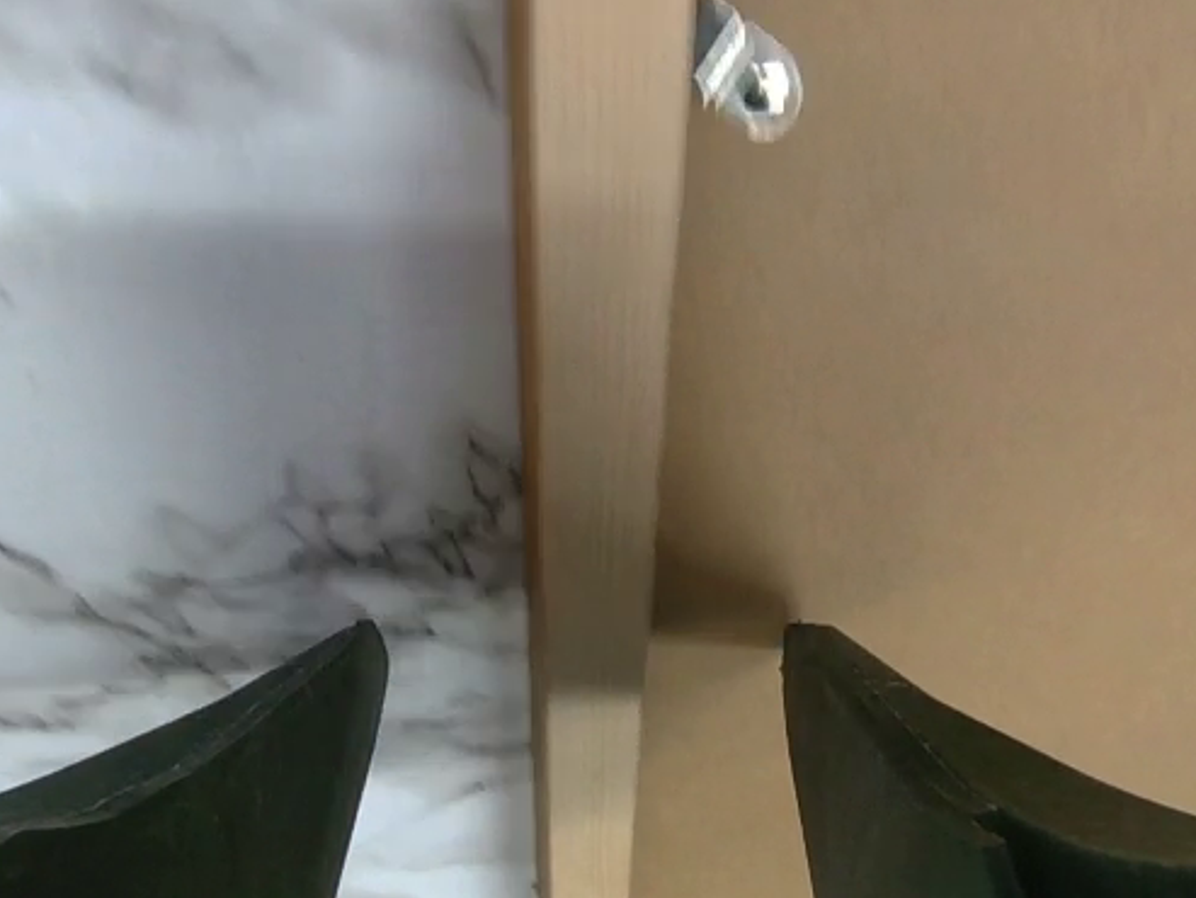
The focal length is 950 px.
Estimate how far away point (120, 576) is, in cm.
13.4
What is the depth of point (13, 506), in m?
0.124
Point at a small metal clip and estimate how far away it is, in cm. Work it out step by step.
Position in the image: (745, 71)
Opposite edges: (707, 103), (765, 32)
Size in the image = √((765 - 707)² + (103 - 32)²) = 92 px
Physical size ≈ 1.0 cm
Depth = focal length × physical size / size in the image = 950 × 1.0 / 92 = 10.3 cm
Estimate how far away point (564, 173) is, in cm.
10.0
